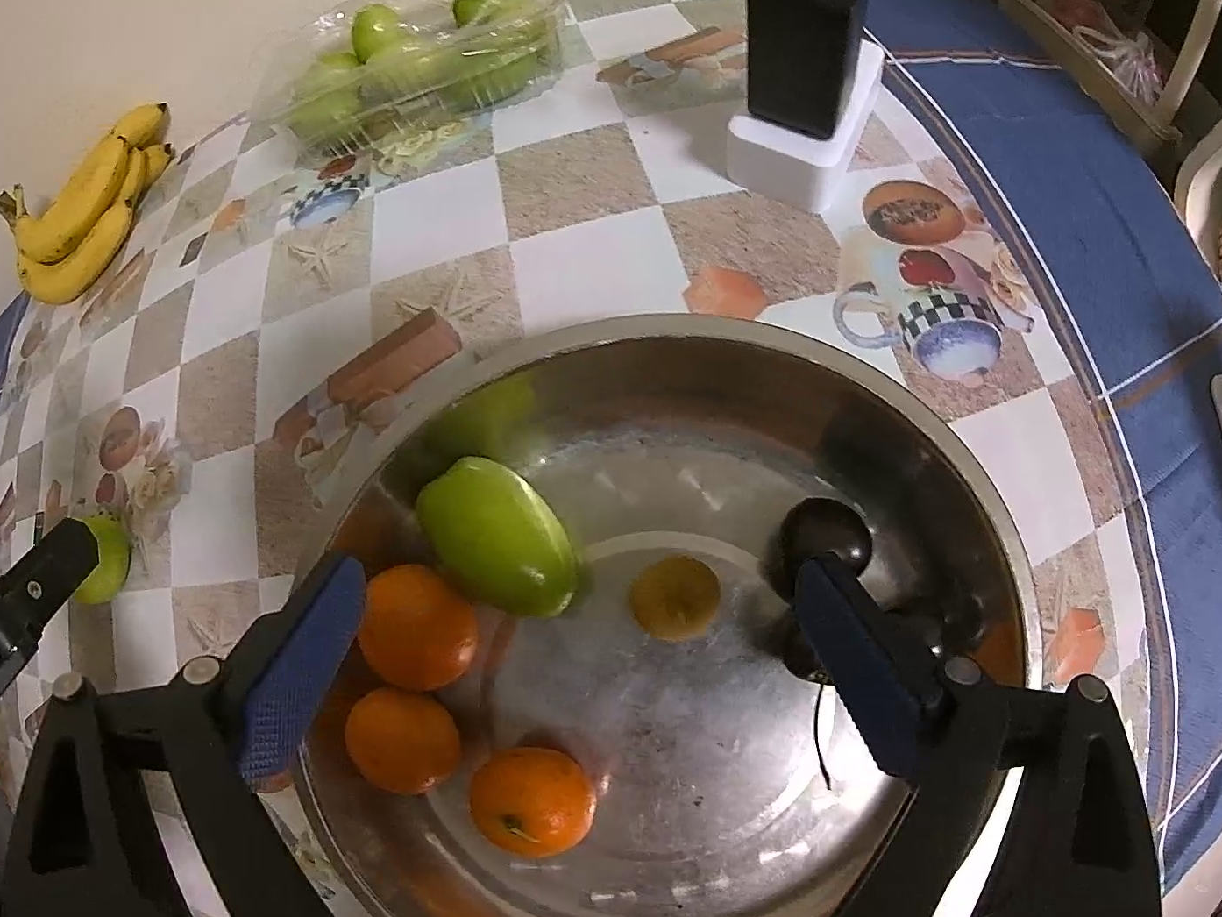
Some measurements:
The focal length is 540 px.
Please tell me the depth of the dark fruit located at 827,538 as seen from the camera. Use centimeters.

Approx. 13.8 centimeters

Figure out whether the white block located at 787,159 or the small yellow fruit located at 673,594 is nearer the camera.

The small yellow fruit

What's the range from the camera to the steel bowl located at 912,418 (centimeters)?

Approx. 13.4 centimeters

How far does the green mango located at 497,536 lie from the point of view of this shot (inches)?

Approx. 5.8 inches

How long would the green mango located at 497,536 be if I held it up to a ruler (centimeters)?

Approx. 5.4 centimeters

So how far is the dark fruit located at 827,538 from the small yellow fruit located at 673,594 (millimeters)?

Approx. 47 millimeters

